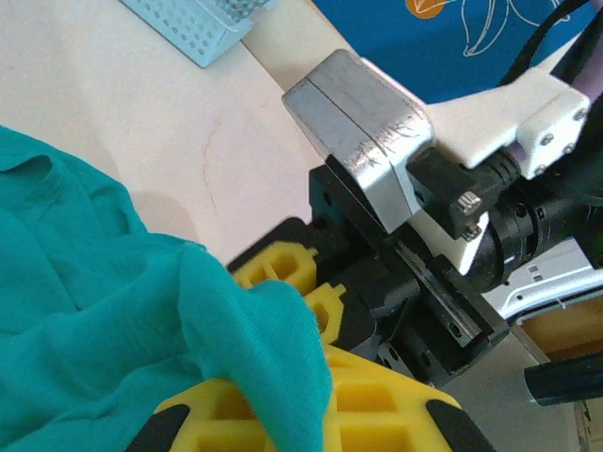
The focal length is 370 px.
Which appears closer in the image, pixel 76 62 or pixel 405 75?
pixel 76 62

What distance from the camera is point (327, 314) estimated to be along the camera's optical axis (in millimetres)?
129

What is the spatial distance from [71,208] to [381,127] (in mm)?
310

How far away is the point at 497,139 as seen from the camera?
0.09 meters

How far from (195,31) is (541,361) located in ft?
2.96

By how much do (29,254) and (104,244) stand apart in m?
0.07

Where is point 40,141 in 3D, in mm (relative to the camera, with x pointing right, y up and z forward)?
(-236, 75, 330)

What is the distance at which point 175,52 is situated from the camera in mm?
538

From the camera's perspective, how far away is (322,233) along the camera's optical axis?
0.15 meters

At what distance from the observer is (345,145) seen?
0.298ft

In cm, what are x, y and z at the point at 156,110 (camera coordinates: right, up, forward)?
(-18.1, 14.3, 46.0)

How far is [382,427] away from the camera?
0.06 m

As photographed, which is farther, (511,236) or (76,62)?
(76,62)

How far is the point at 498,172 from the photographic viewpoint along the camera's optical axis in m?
0.09

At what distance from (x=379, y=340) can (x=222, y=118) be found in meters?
0.46

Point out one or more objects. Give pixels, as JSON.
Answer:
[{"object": "cloth", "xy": [85, 311]}]

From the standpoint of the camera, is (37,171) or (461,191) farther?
(37,171)

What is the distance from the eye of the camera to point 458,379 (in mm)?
569
